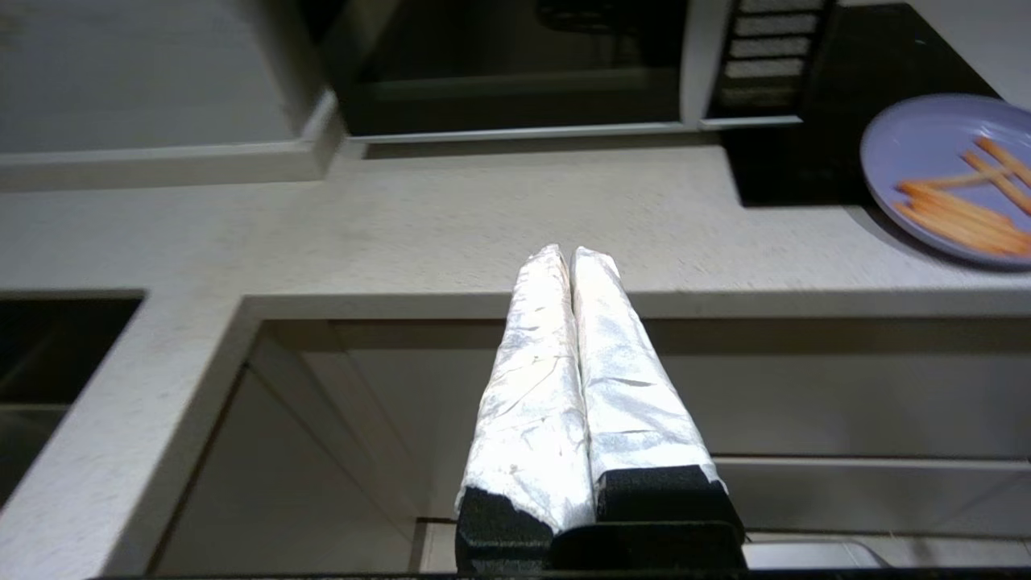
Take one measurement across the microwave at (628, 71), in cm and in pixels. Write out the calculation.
Actual size ≈ 46.4 cm
Endpoints: (325, 71), (811, 71)
Apparent size = 811 - 325 = 486 px
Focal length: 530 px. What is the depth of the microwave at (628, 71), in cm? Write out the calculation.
Depth = focal length * actual size / apparent size = 530 * 46.4 / 486 = 50.6 cm
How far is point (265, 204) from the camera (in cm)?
57.4
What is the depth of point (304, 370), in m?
0.61
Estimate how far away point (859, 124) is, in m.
0.56
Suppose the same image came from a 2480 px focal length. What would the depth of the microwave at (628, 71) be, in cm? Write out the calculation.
Depth = focal length * actual size / apparent size = 2480 * 46.4 / 486 = 236.8 cm
